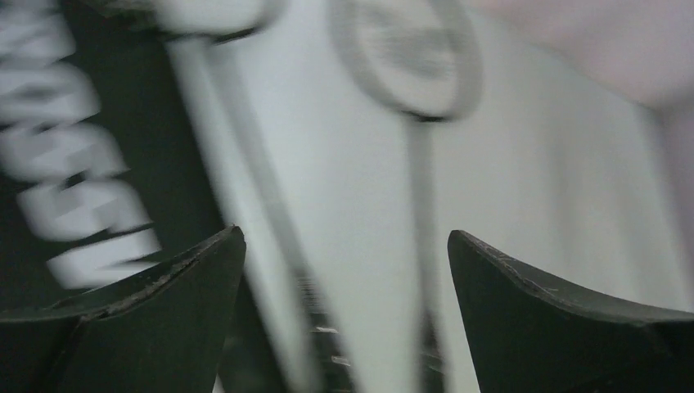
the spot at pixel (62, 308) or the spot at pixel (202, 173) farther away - The spot at pixel (202, 173)
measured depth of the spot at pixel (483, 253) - 11.5cm
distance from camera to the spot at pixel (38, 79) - 24.3cm
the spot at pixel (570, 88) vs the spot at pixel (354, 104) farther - The spot at pixel (570, 88)
